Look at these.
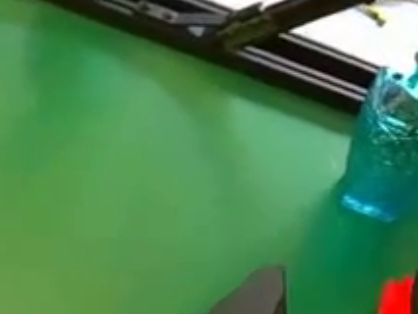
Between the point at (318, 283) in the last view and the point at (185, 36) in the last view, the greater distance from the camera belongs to the point at (185, 36) in the last view.
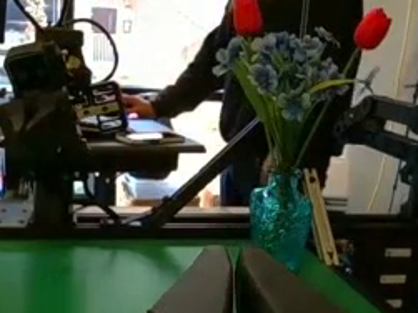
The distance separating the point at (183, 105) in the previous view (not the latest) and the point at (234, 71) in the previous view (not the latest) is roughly 7.3cm.
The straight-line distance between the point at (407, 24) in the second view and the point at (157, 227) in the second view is 325.1cm.
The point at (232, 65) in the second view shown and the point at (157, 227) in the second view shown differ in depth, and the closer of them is the point at (232, 65) in the second view shown.
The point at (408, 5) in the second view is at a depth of 355.7cm.
